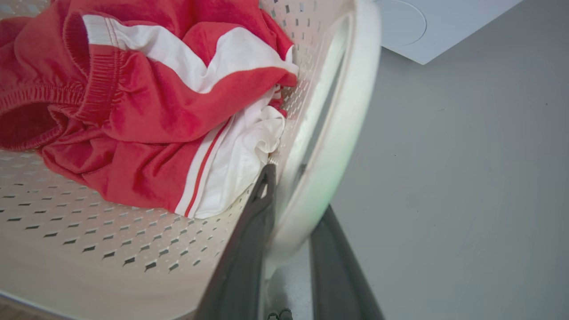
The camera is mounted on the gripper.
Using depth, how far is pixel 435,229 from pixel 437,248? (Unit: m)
approximately 0.035 m
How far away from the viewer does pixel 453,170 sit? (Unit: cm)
approximately 36.9 cm
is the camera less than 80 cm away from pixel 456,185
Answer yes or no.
yes
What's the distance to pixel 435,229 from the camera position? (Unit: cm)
approximately 37.2 cm
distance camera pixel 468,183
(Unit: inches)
approximately 14.6 in
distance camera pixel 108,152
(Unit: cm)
approximately 20.4 cm
